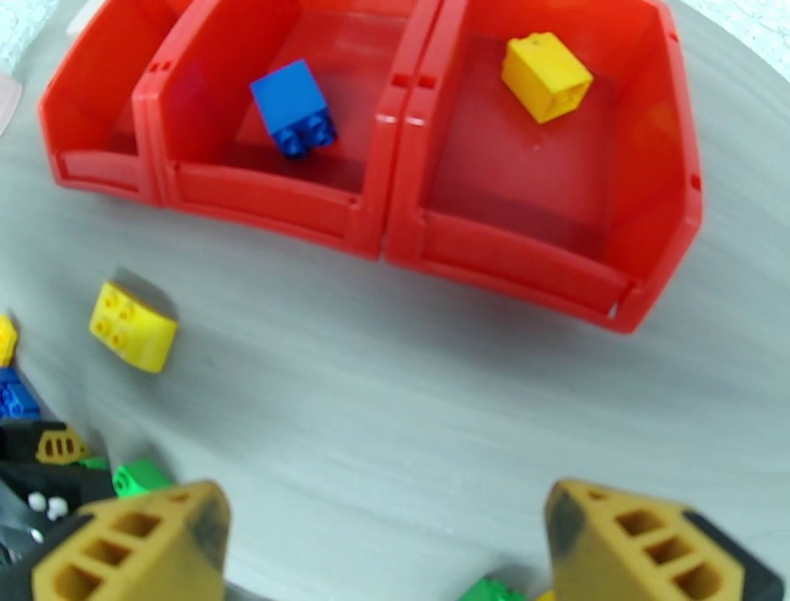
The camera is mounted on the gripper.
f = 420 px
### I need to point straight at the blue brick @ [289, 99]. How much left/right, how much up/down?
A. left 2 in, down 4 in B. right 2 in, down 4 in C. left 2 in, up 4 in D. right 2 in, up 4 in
C. left 2 in, up 4 in

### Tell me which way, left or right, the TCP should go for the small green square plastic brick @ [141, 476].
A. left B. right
A. left

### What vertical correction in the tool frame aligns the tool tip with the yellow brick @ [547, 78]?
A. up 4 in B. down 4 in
A. up 4 in

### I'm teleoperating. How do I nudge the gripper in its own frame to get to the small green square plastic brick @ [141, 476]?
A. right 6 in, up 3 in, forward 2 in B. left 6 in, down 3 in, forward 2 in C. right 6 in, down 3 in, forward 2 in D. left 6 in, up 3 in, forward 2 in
B. left 6 in, down 3 in, forward 2 in

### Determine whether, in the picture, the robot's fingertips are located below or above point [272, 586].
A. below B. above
B. above

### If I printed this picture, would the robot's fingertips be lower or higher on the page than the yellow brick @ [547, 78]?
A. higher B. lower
B. lower

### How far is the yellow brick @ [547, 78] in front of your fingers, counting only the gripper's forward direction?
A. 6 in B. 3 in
A. 6 in

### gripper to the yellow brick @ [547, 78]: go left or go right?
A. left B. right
B. right

